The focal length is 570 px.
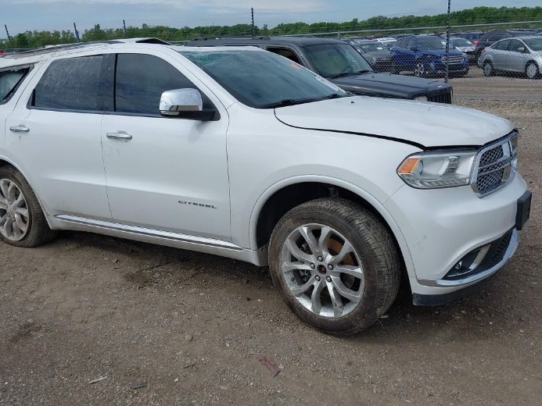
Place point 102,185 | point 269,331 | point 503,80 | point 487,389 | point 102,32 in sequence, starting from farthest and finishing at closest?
point 102,32, point 503,80, point 102,185, point 269,331, point 487,389

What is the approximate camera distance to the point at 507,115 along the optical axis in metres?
11.7

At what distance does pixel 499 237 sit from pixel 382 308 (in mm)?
797

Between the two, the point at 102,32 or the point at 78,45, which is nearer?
the point at 78,45

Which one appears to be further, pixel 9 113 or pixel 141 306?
pixel 9 113

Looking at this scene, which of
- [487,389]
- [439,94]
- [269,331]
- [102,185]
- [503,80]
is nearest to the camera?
[487,389]

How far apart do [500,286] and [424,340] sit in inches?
38.3

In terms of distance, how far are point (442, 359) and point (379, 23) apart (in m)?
28.4

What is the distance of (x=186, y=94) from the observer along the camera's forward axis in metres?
3.65

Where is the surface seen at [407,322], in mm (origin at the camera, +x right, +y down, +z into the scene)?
(888, 778, 3715)

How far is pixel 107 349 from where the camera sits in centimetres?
351

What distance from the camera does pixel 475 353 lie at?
131 inches

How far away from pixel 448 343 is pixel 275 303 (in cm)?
121

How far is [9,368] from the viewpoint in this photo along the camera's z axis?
132 inches

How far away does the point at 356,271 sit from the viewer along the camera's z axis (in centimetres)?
330

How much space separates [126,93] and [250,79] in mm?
958

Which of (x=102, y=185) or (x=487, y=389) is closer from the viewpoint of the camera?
(x=487, y=389)

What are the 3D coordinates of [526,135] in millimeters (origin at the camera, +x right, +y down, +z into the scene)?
(4210, -1114, 9343)

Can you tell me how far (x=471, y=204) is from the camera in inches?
125

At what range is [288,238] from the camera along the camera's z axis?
11.6ft

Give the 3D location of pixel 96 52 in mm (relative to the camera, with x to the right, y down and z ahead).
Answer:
(-1394, -1203, 4517)

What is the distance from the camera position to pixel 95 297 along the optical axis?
4239 millimetres

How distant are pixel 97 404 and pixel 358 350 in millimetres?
1505
